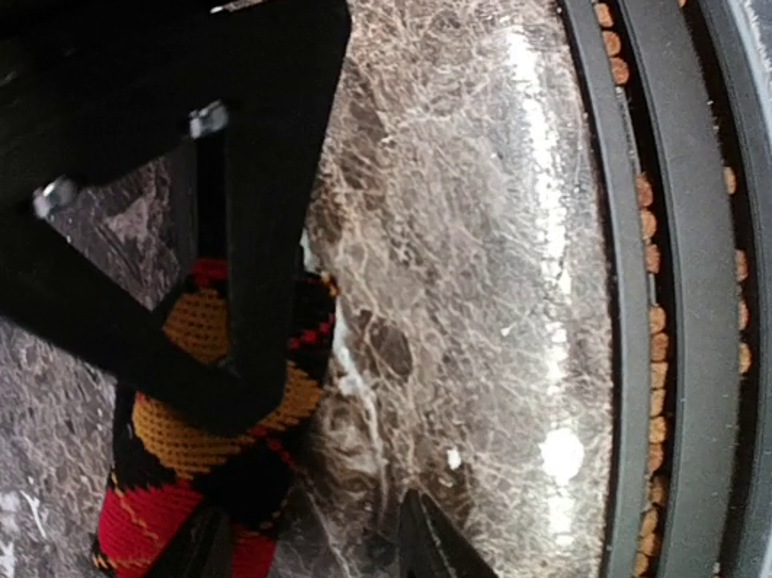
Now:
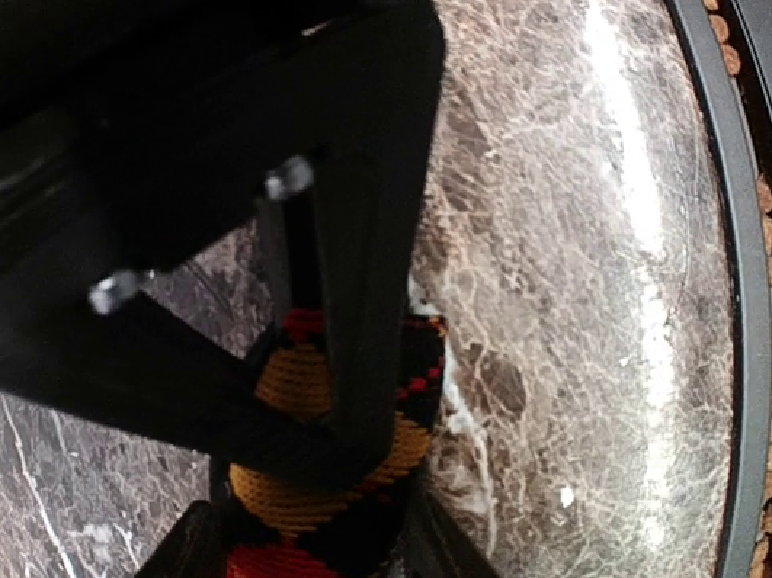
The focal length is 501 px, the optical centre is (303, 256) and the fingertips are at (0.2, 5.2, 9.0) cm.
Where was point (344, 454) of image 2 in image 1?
[240, 394]
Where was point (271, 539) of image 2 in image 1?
[167, 480]
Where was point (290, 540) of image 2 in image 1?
[185, 482]
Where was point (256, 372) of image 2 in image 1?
[162, 314]
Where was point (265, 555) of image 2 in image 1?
[161, 497]
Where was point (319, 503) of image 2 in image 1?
[214, 444]
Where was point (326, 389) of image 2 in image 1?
[225, 332]
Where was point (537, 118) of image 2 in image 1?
[431, 110]
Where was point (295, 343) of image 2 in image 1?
[199, 288]
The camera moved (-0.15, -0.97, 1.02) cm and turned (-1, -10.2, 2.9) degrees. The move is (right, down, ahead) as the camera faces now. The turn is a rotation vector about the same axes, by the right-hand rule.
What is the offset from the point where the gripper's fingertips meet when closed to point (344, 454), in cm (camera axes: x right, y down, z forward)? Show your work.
In image 1: (240, 394)
Lens distortion: too large to triangulate
Depth ≈ 8.1 cm
Right of the camera ≈ 0.7 cm
Down from the camera ≈ 3.4 cm
Offset = (right, down, depth) - fingertips = (0.7, 3.4, 8.1) - (0.2, 5.2, 9.0) = (0.5, -1.8, -0.9) cm
Is that point where the fingertips would close? no
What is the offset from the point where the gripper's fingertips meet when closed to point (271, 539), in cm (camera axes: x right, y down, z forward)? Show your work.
In image 1: (167, 480)
Lens distortion: too large to triangulate
Depth ≈ 8.6 cm
Right of the camera ≈ -0.6 cm
Down from the camera ≈ 5.5 cm
Offset = (right, down, depth) - fingertips = (-0.6, 5.5, 8.6) - (0.2, 5.2, 9.0) = (-0.8, 0.3, -0.4) cm
Is that point where the fingertips would close? yes
